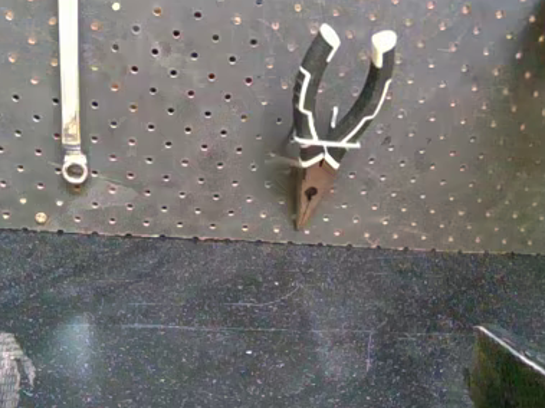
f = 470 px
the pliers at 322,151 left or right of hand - Right
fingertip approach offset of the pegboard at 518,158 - 28.4 cm
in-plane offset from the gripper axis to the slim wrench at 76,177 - 12.7 cm to the left, 7.1 cm down
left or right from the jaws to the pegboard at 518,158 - Right
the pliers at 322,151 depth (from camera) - 31.9 cm
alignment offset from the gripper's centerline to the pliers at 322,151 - 4.7 cm to the right, 4.7 cm down
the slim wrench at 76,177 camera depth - 33.8 cm
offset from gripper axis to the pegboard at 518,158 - 21.0 cm to the right, 7.1 cm down
